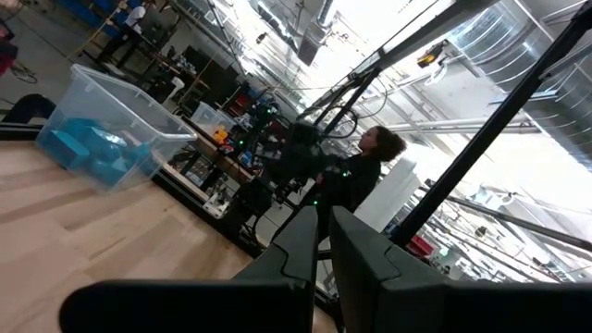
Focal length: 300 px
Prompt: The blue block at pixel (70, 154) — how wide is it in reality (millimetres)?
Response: 46 mm

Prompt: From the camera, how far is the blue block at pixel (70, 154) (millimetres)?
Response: 492 mm

